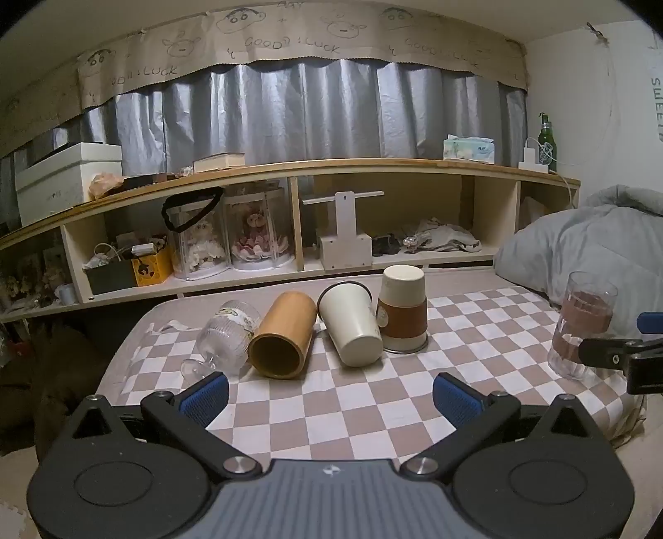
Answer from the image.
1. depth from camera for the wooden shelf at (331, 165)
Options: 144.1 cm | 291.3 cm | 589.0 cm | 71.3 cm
71.3 cm
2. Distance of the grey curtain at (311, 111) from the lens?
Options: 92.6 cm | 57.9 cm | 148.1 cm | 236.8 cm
92.6 cm
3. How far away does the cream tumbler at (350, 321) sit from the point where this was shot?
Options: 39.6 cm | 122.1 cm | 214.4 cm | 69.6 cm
39.6 cm
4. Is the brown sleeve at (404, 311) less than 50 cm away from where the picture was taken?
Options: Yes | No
Yes
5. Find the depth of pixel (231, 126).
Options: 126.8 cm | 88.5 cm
88.5 cm
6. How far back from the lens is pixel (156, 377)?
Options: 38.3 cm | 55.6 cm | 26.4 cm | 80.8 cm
38.3 cm
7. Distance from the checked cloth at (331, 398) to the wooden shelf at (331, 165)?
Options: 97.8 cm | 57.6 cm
57.6 cm
